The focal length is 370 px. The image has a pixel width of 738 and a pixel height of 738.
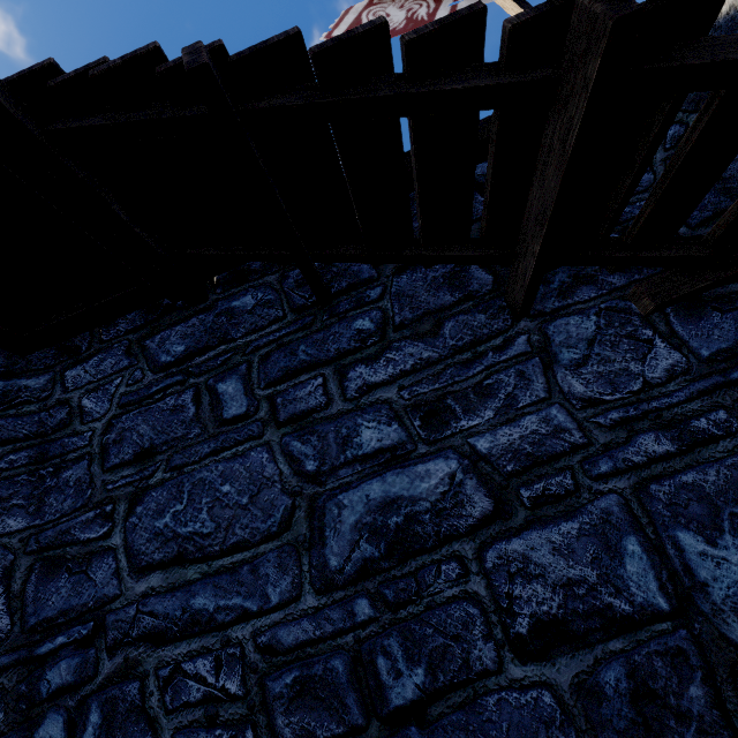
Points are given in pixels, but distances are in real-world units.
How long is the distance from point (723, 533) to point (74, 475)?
424 cm

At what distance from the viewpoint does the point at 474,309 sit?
2.73m

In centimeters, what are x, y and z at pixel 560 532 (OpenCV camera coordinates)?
(108, 92, 208)

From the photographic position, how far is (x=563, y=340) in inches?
98.9

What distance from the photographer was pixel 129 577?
246cm

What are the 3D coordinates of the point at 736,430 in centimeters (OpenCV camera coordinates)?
(210, 35, 211)

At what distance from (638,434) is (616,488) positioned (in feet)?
1.18

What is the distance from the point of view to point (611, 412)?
7.47ft

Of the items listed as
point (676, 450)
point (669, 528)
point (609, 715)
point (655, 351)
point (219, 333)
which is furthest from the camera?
point (219, 333)

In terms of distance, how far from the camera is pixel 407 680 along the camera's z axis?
1957 mm

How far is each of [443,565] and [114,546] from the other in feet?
7.35

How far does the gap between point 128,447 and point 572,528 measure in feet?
10.2

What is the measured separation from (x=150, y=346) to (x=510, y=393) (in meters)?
2.96

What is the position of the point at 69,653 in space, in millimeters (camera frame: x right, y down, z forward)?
(-1902, 1807, 2346)

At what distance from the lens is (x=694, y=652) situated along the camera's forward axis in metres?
1.78

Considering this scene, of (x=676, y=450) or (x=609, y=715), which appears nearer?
(x=609, y=715)

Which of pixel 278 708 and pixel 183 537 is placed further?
pixel 183 537

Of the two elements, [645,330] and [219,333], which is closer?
[645,330]

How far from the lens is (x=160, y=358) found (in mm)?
3135

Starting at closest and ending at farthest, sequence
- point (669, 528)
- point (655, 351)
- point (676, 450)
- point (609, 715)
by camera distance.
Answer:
1. point (609, 715)
2. point (669, 528)
3. point (676, 450)
4. point (655, 351)

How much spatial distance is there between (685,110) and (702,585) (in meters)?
3.16

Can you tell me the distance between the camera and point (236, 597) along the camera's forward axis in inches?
89.7

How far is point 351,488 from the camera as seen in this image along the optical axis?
2.40m
